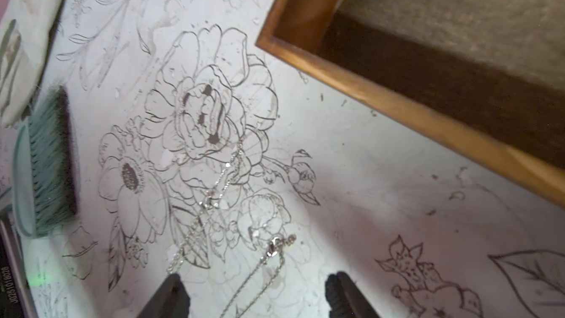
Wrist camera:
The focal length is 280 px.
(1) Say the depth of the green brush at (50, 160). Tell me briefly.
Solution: Around 26.8 cm.
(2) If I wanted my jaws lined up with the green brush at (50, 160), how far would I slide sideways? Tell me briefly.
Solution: It's 19.5 cm left.
